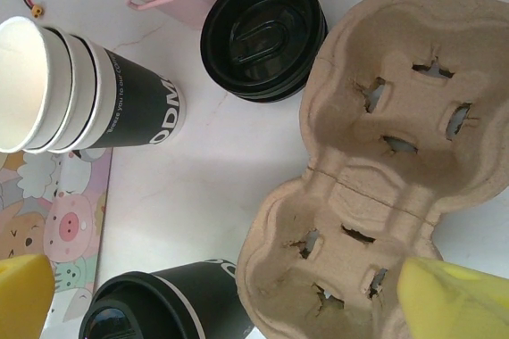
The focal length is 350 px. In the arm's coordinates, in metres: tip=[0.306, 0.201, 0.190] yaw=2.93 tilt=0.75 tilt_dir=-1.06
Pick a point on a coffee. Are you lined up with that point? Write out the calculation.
Coffee: pixel (161, 318)
Spot straight below the gripper: (337, 222)
Offset right in the picture ≈ -0.080 m
Offset up in the picture ≈ -0.051 m
Picture right, in the arm's axes = (cos(yaw), sin(yaw)) = (cos(2.93), sin(2.93)) = (-0.978, 0.210)
Picture up, in the arm's axes = (-sin(yaw), cos(yaw)) = (-0.210, -0.978)
Move = offset right · picture right + offset up · picture up = -0.080 · (-0.978, 0.210) + (-0.051) · (-0.210, -0.978) = (0.089, 0.033) m
New position = tip + move = (0.306, 0.201) + (0.089, 0.033) = (0.395, 0.234) m
Distance to move = √(0.089² + 0.033²) = 0.095 m
Lined up (within 0.02 m)? 0.095 ≥ 0.02, so no
